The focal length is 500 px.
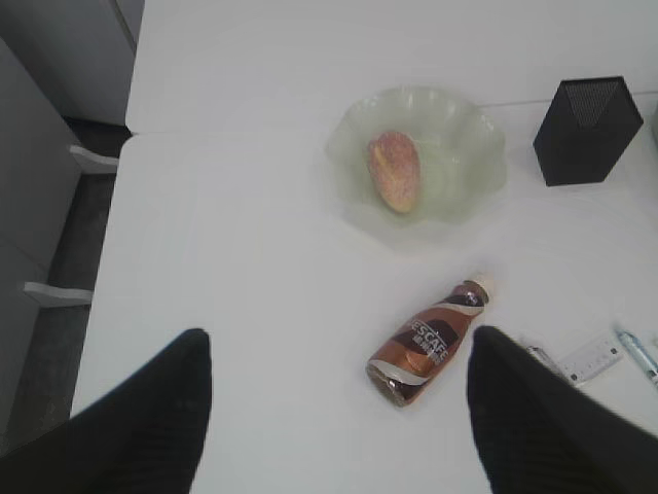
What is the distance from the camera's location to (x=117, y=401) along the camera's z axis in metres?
0.09

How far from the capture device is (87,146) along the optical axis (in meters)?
1.67

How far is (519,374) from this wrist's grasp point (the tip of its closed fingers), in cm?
4.2

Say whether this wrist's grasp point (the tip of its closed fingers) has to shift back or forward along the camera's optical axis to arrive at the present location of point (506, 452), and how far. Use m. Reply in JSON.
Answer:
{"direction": "back", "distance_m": 0.023}

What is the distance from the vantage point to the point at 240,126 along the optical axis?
2.370 feet

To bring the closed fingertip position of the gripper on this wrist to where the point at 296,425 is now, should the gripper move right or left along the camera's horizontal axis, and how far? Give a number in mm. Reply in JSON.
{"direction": "left", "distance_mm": 37}

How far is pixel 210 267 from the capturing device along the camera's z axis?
614 millimetres

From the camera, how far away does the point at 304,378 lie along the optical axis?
542 mm

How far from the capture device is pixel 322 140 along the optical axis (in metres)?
0.70

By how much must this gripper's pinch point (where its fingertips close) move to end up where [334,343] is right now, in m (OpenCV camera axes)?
(0.002, 0.093, 0.438)

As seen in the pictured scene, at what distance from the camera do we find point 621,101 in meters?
0.58

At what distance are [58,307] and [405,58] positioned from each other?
1116 millimetres

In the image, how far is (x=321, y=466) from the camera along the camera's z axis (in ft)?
1.64

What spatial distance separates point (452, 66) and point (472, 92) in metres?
0.06

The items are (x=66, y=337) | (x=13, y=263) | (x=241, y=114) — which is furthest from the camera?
(x=66, y=337)

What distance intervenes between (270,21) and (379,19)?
0.18 metres

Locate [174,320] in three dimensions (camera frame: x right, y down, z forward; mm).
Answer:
(-179, 103, 582)

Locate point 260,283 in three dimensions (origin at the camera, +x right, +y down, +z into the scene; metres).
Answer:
(-0.083, 0.063, 0.599)

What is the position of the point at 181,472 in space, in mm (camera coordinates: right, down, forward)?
(-29, 48, 101)

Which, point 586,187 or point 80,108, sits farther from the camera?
point 80,108

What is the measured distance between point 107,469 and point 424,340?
1.475 feet

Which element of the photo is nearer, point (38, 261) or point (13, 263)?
point (13, 263)

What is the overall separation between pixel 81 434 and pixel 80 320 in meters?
1.41

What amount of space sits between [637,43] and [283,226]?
594mm

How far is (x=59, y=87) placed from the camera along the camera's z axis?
1.48 m

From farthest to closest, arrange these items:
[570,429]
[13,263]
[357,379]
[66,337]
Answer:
[66,337] > [13,263] > [357,379] > [570,429]
